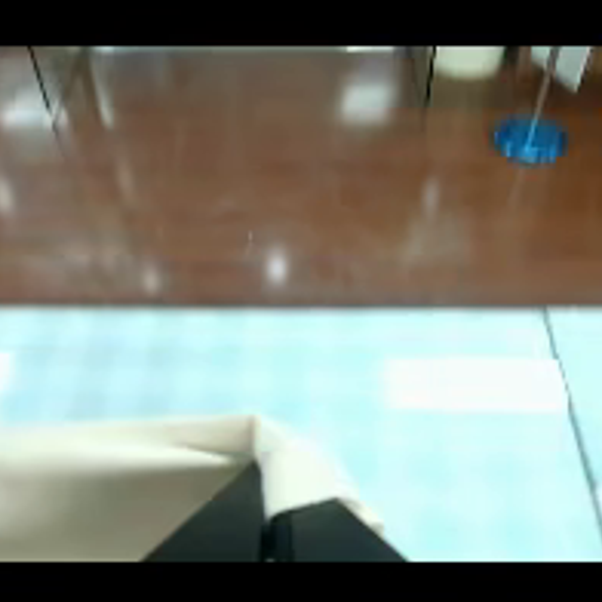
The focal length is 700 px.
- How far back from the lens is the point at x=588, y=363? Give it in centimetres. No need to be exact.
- 83 cm
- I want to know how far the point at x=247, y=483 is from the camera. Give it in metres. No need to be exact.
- 0.17 m
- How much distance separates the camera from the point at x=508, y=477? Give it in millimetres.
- 730 mm
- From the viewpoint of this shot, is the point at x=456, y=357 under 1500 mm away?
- yes
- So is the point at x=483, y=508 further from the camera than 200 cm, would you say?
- no
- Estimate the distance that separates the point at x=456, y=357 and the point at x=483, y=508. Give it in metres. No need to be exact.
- 0.19 m
